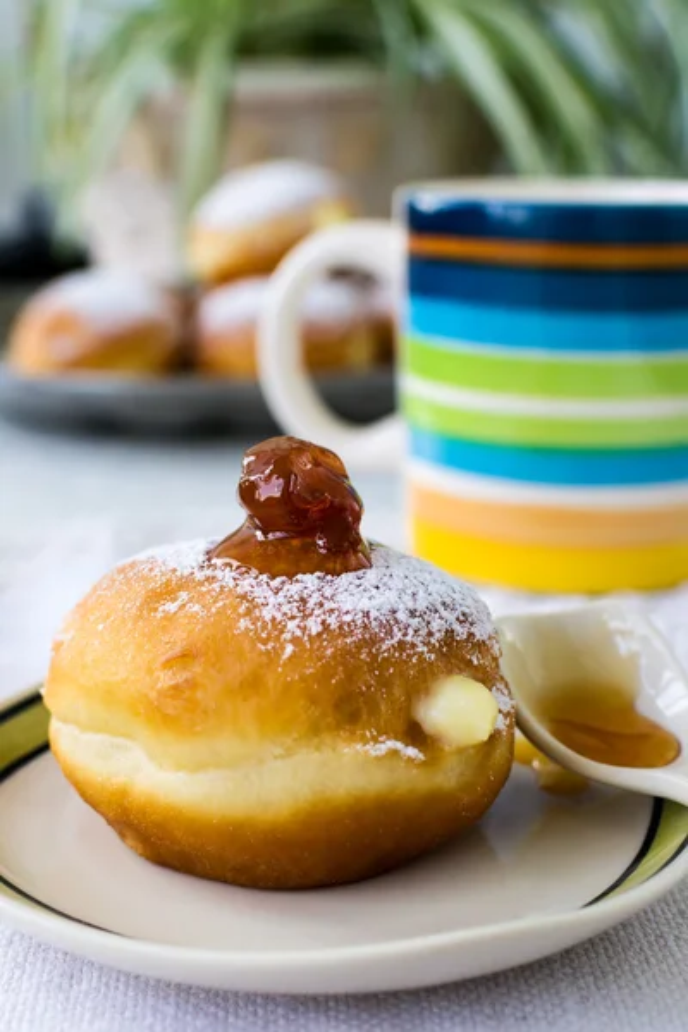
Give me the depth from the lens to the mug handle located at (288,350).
70.9 cm
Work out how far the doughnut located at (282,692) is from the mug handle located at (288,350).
29.1 cm
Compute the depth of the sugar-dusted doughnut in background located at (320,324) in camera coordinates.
83.7 cm
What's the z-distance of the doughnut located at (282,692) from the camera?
43.1 cm
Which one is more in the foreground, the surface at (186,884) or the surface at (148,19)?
the surface at (186,884)
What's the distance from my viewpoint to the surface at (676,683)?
47.9 cm
